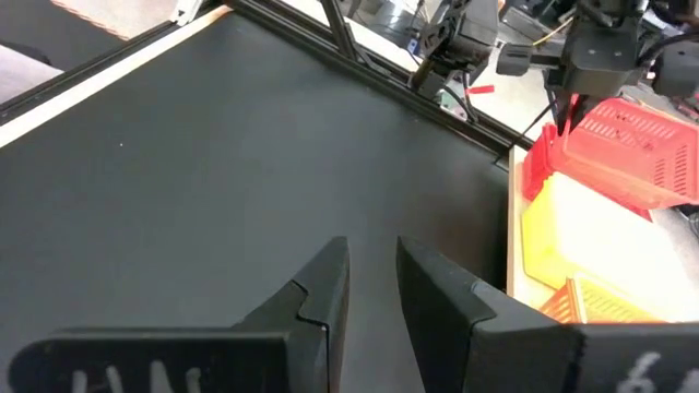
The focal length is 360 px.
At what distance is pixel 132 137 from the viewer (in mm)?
356

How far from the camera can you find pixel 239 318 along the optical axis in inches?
11.38

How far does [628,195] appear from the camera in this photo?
0.450 metres

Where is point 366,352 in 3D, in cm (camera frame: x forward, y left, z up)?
(31.1, -1.7, -13.5)

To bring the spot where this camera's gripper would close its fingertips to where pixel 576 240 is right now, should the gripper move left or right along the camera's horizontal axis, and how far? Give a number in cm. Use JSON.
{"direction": "right", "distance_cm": 21.2}

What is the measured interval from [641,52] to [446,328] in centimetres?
39.2

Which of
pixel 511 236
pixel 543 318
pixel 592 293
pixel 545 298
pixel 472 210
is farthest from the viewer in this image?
pixel 472 210

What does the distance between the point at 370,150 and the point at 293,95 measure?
131 millimetres

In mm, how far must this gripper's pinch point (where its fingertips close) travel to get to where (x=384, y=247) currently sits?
285

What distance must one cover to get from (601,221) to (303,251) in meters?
0.315

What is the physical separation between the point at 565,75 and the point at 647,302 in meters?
0.228

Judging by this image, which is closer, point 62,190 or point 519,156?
point 62,190

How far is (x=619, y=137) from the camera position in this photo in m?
0.483

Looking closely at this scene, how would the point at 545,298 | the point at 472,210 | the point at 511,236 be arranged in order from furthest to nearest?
the point at 472,210, the point at 511,236, the point at 545,298

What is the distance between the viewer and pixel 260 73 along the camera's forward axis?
496mm

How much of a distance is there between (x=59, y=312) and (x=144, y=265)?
0.060 metres

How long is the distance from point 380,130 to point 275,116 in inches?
6.08

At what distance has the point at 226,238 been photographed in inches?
12.89

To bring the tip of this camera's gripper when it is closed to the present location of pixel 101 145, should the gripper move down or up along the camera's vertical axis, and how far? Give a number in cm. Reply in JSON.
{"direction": "up", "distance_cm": 6.7}

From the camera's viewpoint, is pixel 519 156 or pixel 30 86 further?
pixel 519 156

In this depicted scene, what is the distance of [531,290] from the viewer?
36.8 cm

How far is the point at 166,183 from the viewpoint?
33.8 cm

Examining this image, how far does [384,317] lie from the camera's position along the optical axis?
338mm

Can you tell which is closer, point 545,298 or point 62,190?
point 62,190

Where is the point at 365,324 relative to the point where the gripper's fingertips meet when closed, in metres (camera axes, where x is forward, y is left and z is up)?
(0.217, -0.006, -0.098)

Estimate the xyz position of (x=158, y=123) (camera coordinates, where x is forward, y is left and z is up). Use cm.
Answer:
(37.8, 20.0, 7.8)

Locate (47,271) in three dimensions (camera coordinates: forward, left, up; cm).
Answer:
(25.8, 21.8, -5.4)
